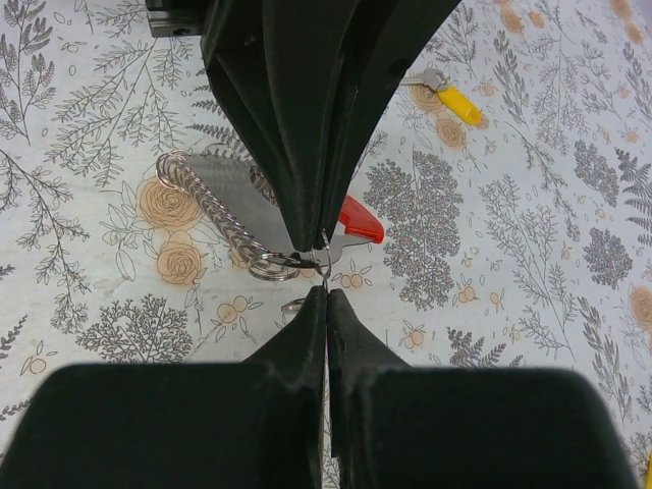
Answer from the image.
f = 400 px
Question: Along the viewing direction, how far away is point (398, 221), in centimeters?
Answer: about 30.6cm

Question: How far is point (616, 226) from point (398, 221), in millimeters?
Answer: about 244mm

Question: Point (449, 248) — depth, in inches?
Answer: about 12.4in

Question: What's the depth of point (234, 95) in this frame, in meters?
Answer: about 0.150m

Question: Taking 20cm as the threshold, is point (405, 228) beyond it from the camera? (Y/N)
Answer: Y

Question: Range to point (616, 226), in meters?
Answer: about 0.388m

